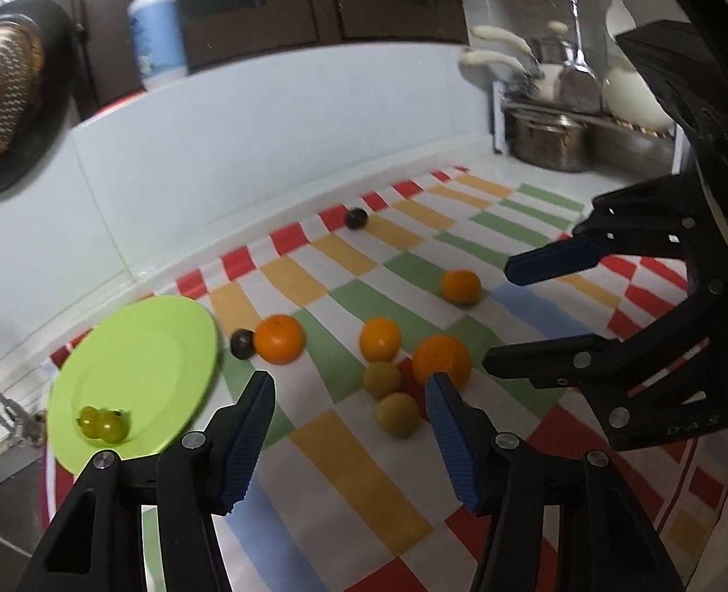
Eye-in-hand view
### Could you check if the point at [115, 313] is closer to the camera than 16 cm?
No

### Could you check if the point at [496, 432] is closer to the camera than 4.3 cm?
No

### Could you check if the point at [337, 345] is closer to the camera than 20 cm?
No

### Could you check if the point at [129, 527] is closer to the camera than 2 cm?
No

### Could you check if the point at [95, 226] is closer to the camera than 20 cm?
No

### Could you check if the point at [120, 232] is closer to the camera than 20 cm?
No

